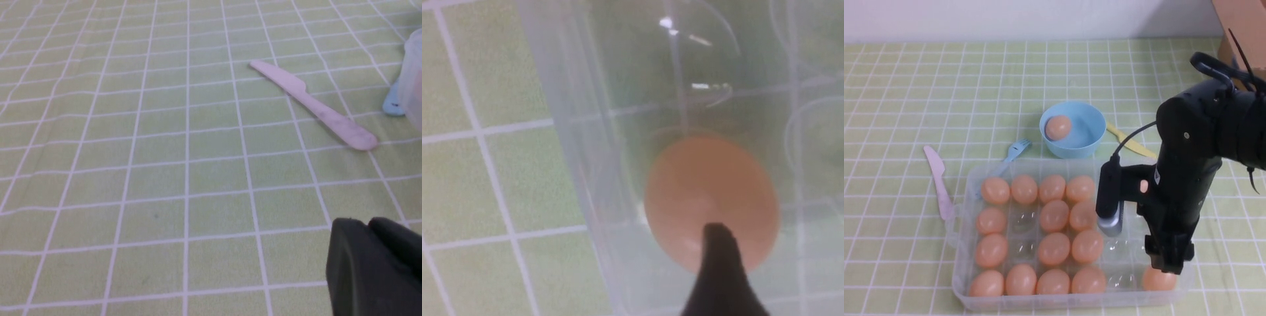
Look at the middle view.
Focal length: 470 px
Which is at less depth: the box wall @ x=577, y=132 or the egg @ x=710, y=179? the egg
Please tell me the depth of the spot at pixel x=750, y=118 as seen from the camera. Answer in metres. 0.178 metres
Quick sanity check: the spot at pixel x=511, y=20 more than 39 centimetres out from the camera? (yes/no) no
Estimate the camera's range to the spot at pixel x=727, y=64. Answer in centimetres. 17.2 centimetres
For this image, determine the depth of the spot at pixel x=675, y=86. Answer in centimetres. 17.6 centimetres
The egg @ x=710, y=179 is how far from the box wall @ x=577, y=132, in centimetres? 6.1 centimetres
